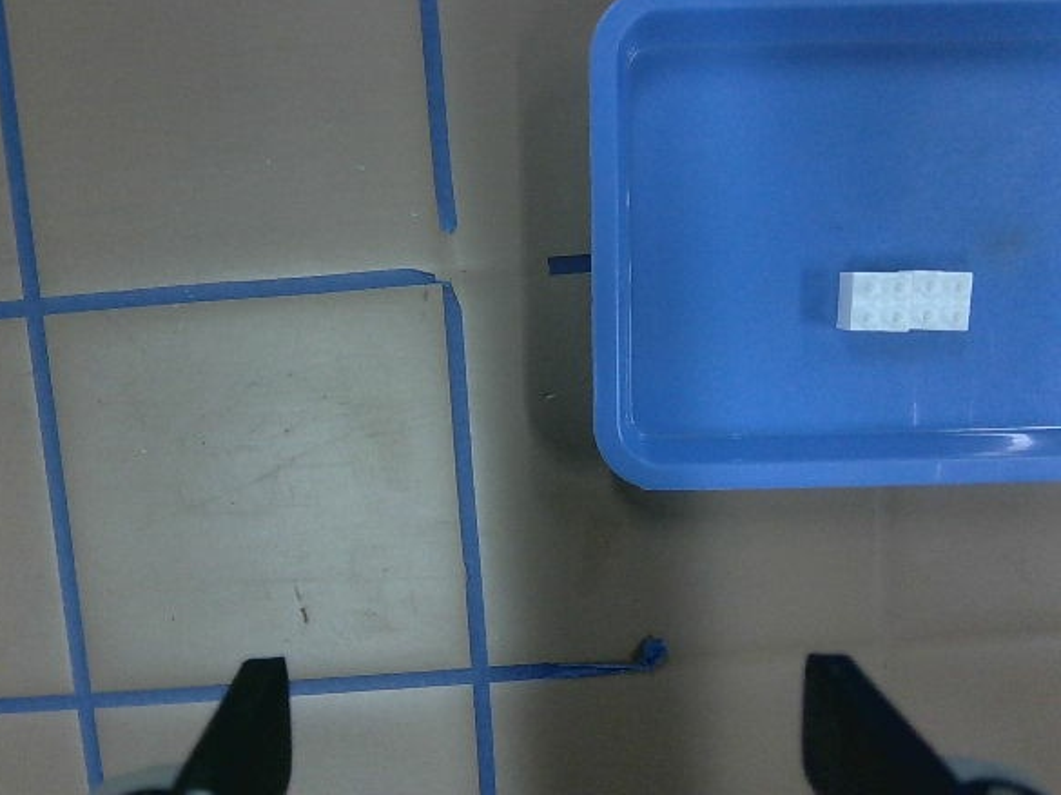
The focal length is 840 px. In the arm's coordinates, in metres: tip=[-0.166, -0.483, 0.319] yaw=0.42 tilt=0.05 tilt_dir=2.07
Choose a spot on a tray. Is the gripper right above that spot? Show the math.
Tray: pixel (793, 133)
Going straight down, the gripper lands at: (513, 424)
Offset right in the image ≈ 0.157 m
Offset up in the image ≈ 0.160 m
Image right, in the arm's axes = (cos(yaw), sin(yaw)) = (cos(0.42), sin(0.42)) = (0.913, 0.408)
Image up, in the arm's axes = (-sin(yaw), cos(yaw)) = (-0.408, 0.913)
Move = offset right × image right + offset up × image up = 0.157 × (0.913, 0.408) + 0.160 × (-0.408, 0.913) = (0.078, 0.210) m
Goal = tip + move = (-0.166, -0.483) + (0.078, 0.210) = (-0.088, -0.273) m
Length of the move = √(0.078² + 0.210²) = 0.224 m
Lined up (within 0.02 m)? 0.224 ≥ 0.02, so no
